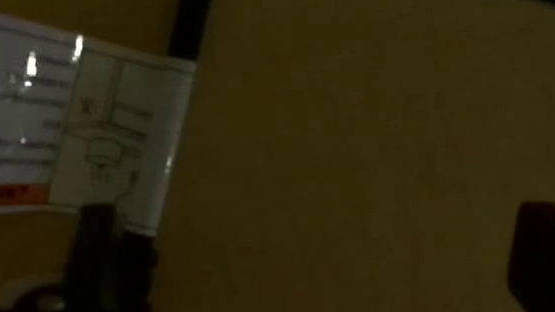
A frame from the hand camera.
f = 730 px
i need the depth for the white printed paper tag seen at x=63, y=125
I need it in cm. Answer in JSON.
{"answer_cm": 18.0}

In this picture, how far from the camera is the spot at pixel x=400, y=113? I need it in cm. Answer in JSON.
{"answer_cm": 21.5}

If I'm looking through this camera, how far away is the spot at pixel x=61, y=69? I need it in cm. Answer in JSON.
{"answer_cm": 17.8}

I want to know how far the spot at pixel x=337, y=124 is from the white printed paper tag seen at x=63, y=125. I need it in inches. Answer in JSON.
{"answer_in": 3.0}

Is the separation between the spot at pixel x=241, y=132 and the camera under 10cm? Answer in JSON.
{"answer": false}

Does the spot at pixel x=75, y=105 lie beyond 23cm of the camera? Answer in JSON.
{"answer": false}

